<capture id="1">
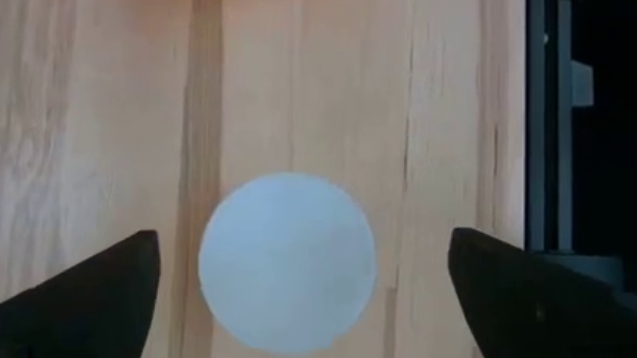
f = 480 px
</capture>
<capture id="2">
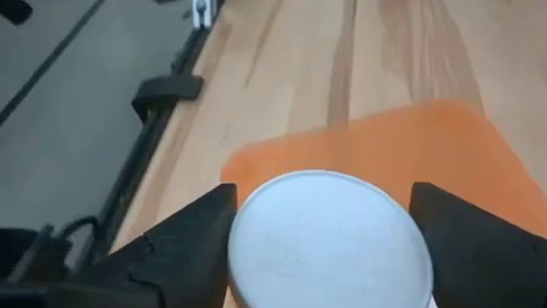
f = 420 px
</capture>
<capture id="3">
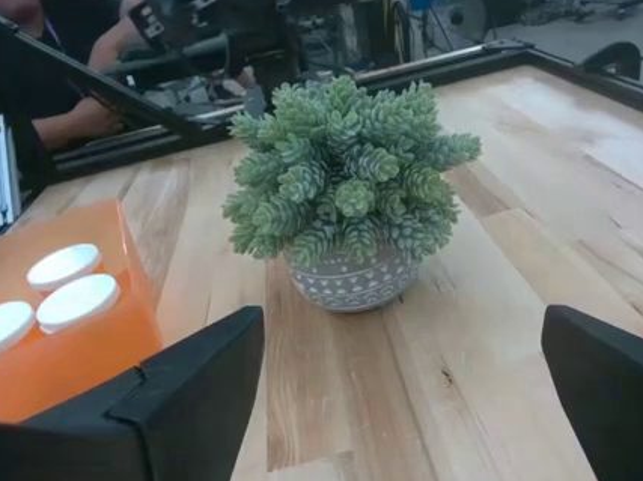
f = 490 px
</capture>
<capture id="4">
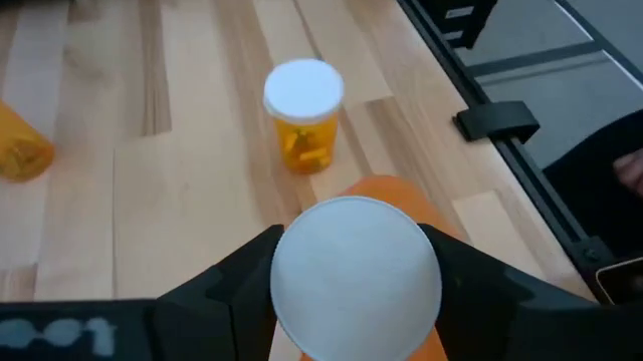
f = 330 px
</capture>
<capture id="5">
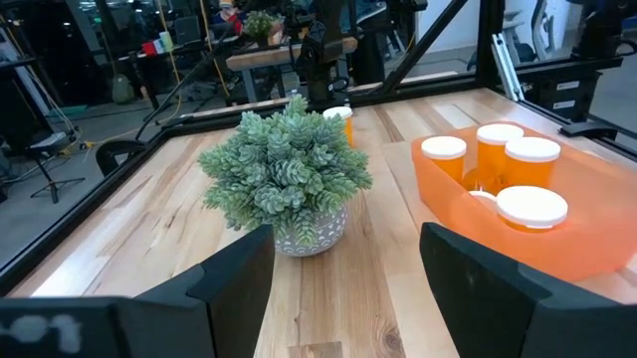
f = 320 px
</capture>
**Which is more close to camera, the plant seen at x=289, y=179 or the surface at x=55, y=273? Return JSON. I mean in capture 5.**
{"answer": "plant seen at x=289, y=179"}

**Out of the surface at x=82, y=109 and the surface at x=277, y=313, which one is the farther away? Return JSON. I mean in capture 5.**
{"answer": "surface at x=82, y=109"}

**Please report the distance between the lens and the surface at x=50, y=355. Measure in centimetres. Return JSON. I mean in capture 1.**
{"answer_cm": 6.1}

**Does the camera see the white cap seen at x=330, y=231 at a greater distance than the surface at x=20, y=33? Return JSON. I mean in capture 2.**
{"answer": false}

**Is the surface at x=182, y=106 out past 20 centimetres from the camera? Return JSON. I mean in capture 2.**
{"answer": true}

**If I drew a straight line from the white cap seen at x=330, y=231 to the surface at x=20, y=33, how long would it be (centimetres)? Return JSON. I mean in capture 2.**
{"answer_cm": 280.3}

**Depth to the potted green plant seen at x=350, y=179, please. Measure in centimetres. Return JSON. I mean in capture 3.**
{"answer_cm": 26.7}

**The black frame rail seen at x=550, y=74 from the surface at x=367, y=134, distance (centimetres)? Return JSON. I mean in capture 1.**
{"answer_cm": 9.0}

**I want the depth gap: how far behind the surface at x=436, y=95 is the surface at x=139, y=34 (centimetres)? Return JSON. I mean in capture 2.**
{"answer_cm": 178.0}

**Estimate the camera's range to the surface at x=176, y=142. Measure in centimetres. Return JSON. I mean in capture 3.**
{"answer_cm": 72.1}

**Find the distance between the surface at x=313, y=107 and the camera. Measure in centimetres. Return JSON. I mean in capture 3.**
{"answer_cm": 27.1}

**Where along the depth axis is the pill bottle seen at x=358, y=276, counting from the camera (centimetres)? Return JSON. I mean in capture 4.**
{"answer_cm": 8.7}

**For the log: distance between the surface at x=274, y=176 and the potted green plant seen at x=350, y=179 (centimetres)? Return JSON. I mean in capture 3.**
{"answer_cm": 4.4}

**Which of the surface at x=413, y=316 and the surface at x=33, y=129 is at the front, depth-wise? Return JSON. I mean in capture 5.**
{"answer": "surface at x=413, y=316"}

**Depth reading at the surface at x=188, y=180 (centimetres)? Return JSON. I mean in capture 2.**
{"answer_cm": 29.3}

